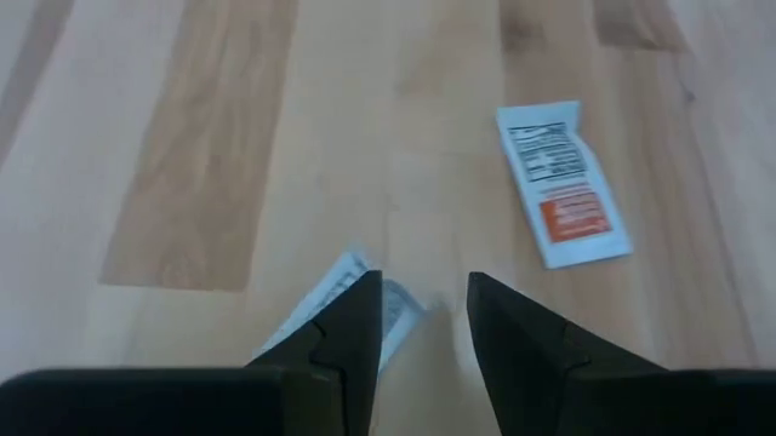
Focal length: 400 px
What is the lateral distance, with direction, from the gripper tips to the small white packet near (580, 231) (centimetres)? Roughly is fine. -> right by 6 centimetres
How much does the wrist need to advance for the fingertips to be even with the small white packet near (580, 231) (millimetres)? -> 31 millimetres
